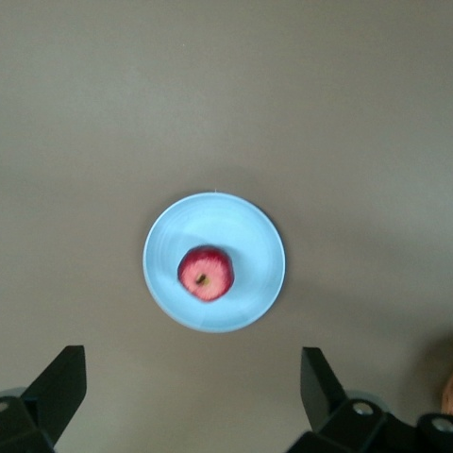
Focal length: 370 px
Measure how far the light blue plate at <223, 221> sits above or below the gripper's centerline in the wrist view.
4.4 cm up
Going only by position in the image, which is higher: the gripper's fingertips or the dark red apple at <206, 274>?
the dark red apple at <206, 274>
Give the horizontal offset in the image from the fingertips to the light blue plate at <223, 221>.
1.9 cm to the right
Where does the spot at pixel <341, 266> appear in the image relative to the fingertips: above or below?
above
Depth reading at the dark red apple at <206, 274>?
45.2 cm
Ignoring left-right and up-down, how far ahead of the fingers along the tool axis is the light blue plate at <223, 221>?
35.6 cm
